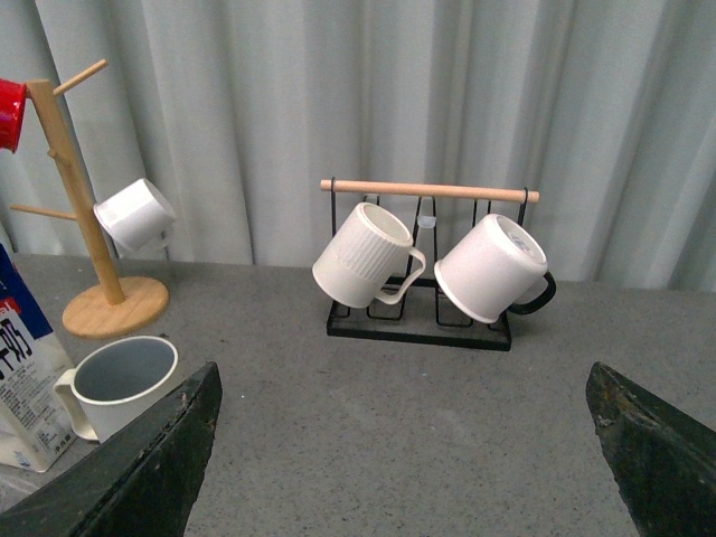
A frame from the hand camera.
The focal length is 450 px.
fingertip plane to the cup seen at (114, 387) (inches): 8.8
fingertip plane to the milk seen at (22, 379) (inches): 7.8
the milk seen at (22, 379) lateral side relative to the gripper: left
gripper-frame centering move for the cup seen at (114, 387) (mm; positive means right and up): -233, -224
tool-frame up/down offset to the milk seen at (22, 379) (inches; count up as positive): -7.6
